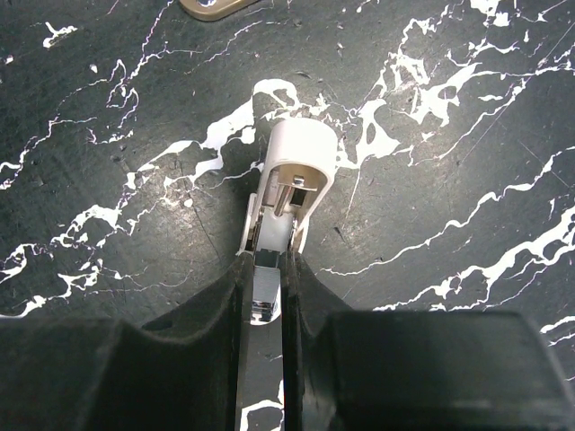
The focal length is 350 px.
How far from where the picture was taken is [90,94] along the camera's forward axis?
0.518 ft

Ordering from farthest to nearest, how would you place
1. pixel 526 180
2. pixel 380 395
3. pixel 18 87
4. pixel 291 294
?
pixel 526 180, pixel 18 87, pixel 291 294, pixel 380 395

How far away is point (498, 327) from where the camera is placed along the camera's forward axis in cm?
3.4

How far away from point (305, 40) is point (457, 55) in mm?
74

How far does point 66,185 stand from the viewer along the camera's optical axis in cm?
16.4

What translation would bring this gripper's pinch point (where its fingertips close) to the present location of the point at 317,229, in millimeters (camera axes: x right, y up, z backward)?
(23, 11, -30)

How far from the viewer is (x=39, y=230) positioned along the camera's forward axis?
16.7 cm

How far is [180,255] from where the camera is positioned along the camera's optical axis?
6.93 inches

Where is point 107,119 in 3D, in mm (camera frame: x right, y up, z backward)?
(-83, 45, -161)

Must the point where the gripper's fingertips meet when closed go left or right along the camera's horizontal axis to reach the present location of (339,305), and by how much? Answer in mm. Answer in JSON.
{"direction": "right", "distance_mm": 21}

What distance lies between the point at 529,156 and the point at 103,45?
0.701 ft

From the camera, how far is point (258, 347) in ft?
0.622

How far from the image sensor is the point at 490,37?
0.169 metres

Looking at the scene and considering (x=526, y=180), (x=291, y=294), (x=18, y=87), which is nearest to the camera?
(x=291, y=294)

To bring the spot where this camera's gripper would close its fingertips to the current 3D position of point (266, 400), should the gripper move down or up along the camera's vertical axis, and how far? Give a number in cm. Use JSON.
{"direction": "down", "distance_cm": 8.5}

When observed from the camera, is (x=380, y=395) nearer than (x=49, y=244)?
Yes

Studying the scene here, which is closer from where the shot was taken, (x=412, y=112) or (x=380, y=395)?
(x=380, y=395)

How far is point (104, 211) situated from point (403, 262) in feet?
0.502

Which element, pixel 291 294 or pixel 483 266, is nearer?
pixel 291 294

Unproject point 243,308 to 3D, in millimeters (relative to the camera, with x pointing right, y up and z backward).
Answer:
(-12, -24, -95)

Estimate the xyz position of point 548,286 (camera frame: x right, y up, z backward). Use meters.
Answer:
(0.148, -0.039, -0.198)

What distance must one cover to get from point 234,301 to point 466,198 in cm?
14.6

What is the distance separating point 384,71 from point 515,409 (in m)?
0.165

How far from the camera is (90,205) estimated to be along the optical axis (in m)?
0.167

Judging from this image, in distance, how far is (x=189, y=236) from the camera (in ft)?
0.572

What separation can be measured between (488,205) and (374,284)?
73 millimetres

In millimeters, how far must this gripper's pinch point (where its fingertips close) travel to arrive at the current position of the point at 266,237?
12
